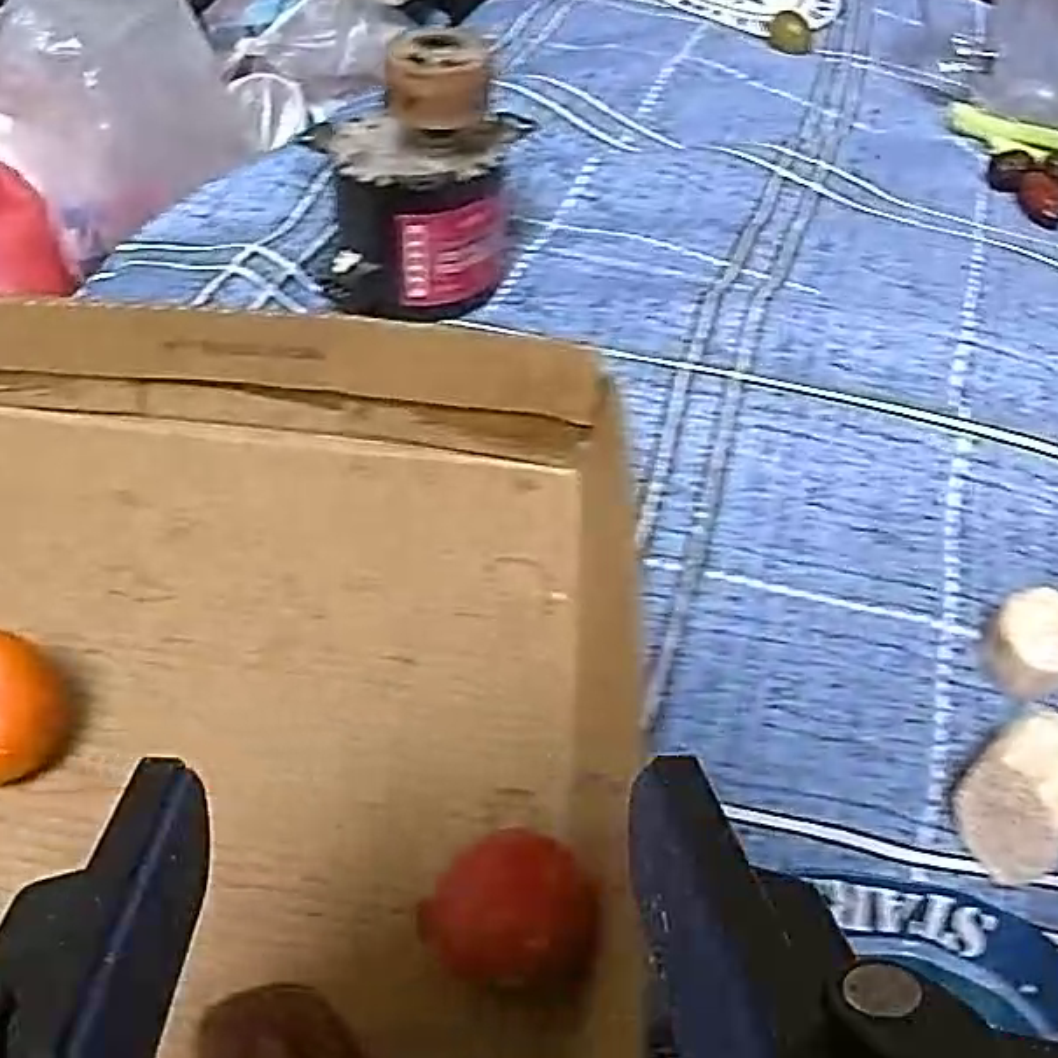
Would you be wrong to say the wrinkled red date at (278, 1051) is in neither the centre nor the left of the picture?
yes
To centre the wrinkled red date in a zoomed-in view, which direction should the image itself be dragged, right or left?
right
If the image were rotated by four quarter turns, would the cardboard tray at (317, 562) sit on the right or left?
left
